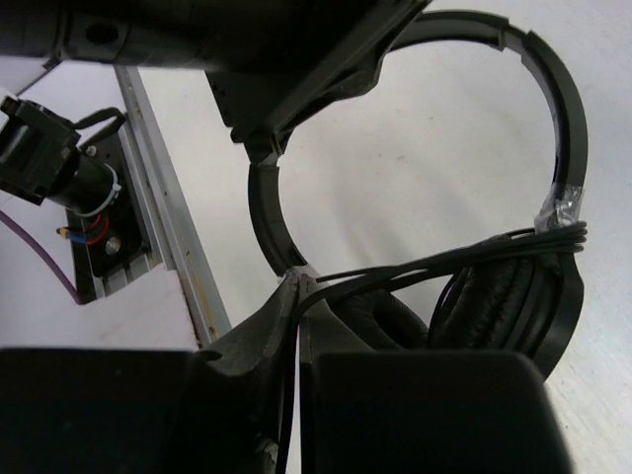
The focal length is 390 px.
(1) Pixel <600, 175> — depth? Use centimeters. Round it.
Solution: approximately 28 centimetres
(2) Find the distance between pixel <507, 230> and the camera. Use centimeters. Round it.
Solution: approximately 29 centimetres
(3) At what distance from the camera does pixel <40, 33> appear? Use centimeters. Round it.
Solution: approximately 8 centimetres
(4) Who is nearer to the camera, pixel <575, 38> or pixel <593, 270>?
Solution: pixel <593, 270>
